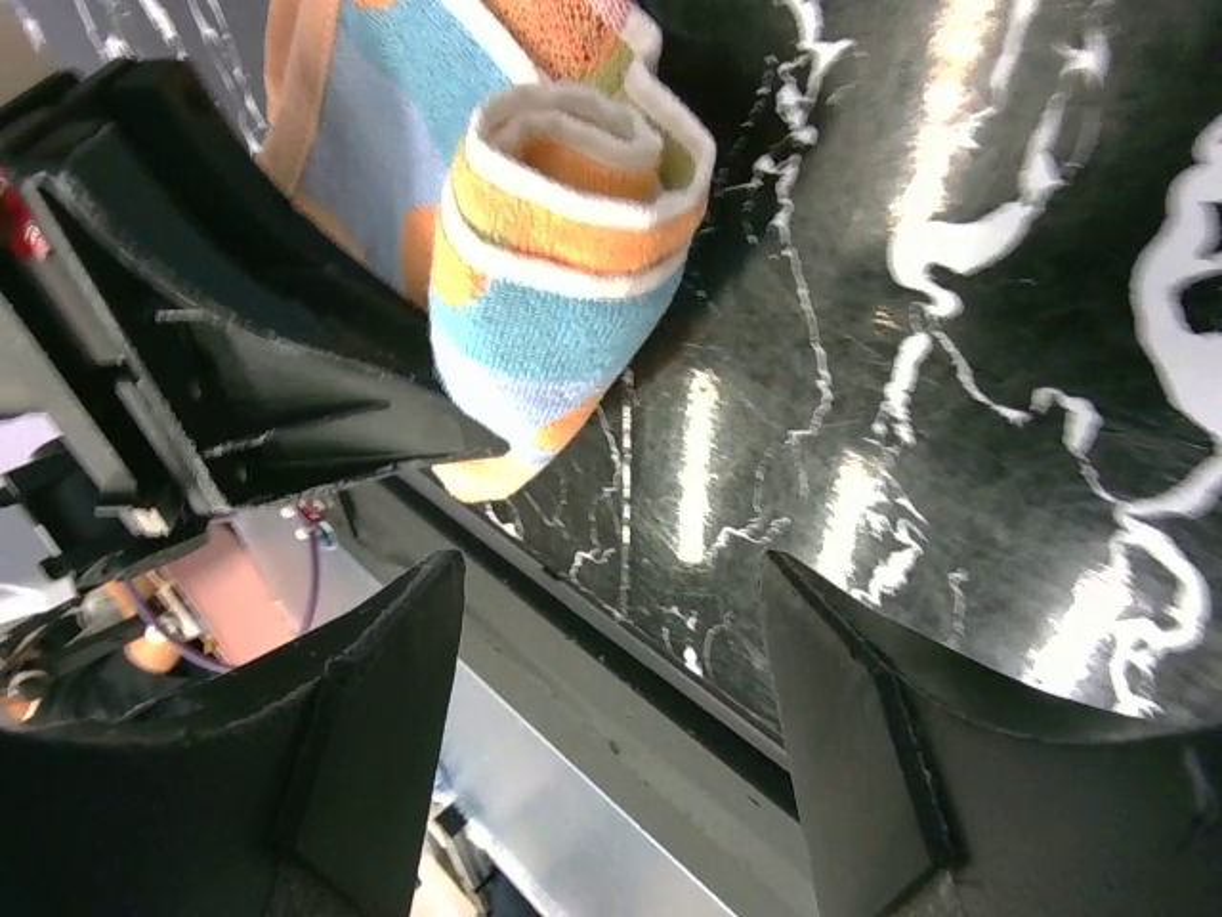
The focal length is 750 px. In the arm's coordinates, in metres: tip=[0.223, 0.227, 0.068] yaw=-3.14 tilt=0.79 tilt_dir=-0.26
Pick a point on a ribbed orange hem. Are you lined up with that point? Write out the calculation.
Ribbed orange hem: pixel (302, 27)
Spot straight below the gripper: (783, 432)
Offset right in the image ≈ -0.145 m
Offset up in the image ≈ 0.076 m
Image right, in the arm's axes = (cos(yaw), sin(yaw)) = (cos(-3.14), sin(-3.14)) = (-1.000, -0.002)
Image up, in the arm's axes = (-sin(yaw), cos(yaw)) = (0.002, -1.000)
Move = offset right · image right + offset up · image up = -0.145 · (-1.000, -0.002) + 0.076 · (0.002, -1.000) = (0.145, -0.076) m
New position = tip + move = (0.223, 0.227) + (0.145, -0.076) = (0.368, 0.151) m
Length of the move = √(0.145² + (-0.076)²) = 0.164 m
Lined up (within 0.02 m)? 0.164 ≥ 0.02, so no
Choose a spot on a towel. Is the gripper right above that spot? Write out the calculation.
Towel: pixel (499, 151)
Spot straight below the gripper: (783, 432)
Offset right in the image ≈ -0.032 m
Offset up in the image ≈ 0.072 m
Image right, in the arm's axes = (cos(yaw), sin(yaw)) = (cos(-3.14), sin(-3.14)) = (-1.000, -0.002)
Image up, in the arm's axes = (-sin(yaw), cos(yaw)) = (0.002, -1.000)
Move = offset right · image right + offset up · image up = -0.032 · (-1.000, -0.002) + 0.072 · (0.002, -1.000) = (0.032, -0.072) m
New position = tip + move = (0.223, 0.227) + (0.032, -0.072) = (0.255, 0.155) m
Length of the move = √(0.032² + (-0.072)²) = 0.079 m
Lined up (within 0.02 m)? 0.079 ≥ 0.02, so no
